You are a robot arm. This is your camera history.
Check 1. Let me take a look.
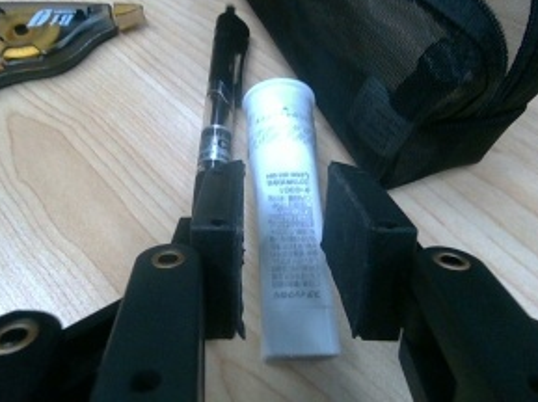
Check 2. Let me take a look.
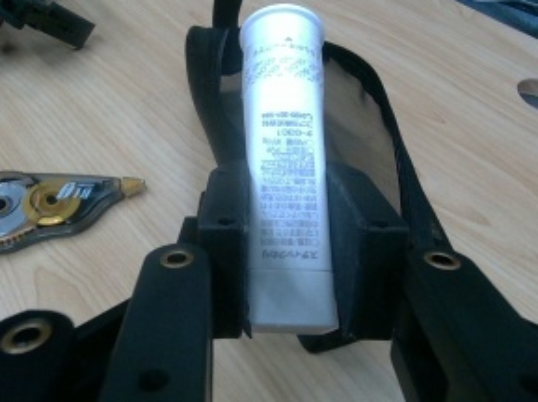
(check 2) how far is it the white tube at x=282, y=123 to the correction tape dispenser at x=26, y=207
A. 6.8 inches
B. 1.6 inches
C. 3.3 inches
A. 6.8 inches
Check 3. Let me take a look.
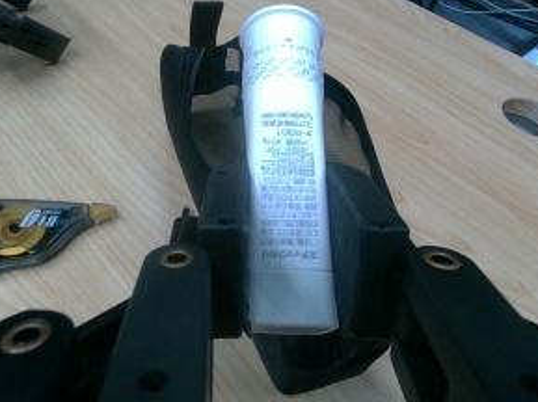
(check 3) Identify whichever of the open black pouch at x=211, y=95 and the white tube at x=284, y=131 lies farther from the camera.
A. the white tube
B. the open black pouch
B. the open black pouch
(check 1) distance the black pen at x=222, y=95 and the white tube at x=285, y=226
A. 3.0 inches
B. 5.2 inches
A. 3.0 inches
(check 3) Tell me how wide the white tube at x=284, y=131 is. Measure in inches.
0.8 inches
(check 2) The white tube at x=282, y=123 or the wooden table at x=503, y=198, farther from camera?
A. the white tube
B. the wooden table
B. the wooden table
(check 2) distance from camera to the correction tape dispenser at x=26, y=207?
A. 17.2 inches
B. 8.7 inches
B. 8.7 inches
